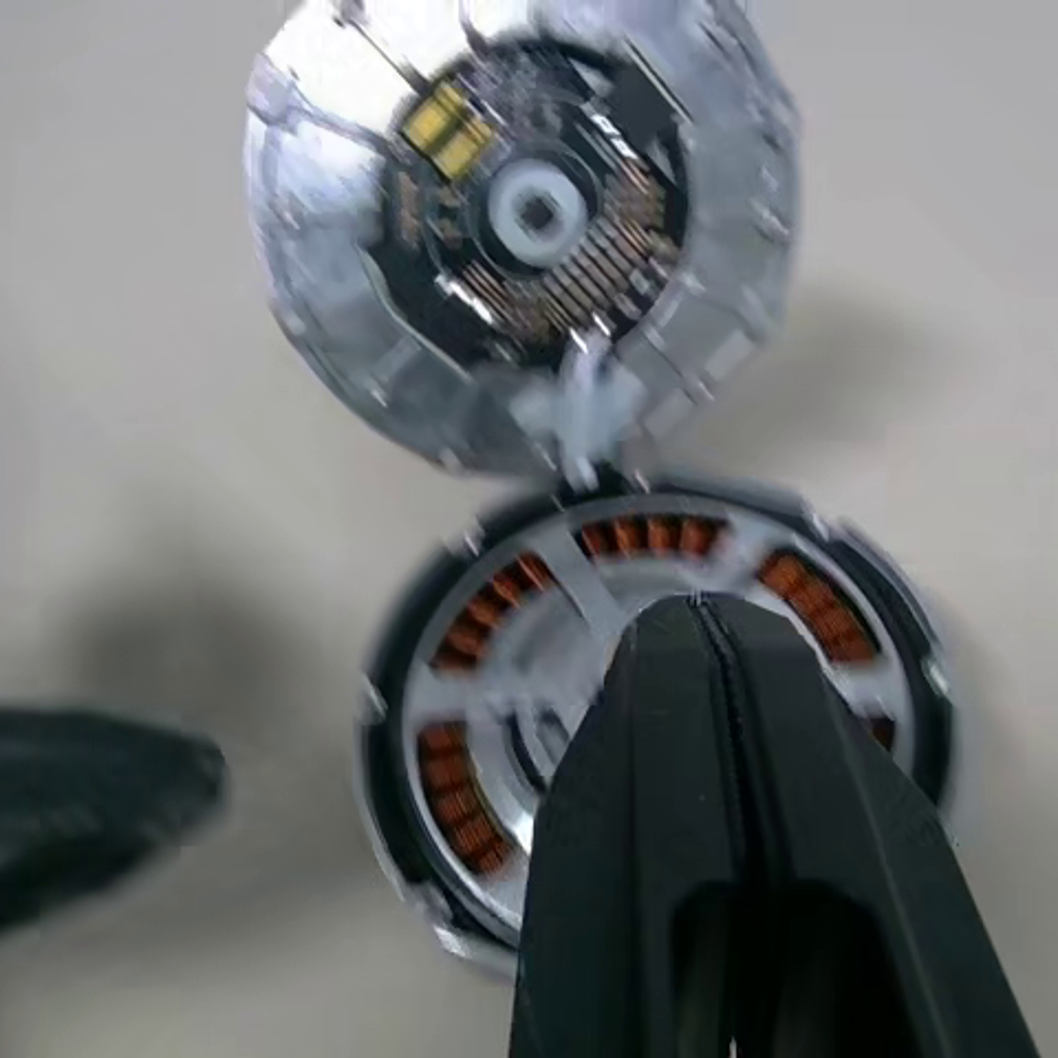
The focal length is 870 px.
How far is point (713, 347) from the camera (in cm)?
15.8
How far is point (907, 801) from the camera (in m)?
0.07
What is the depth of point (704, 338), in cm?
15.7
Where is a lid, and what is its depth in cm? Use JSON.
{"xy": [523, 203], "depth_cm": 14.5}
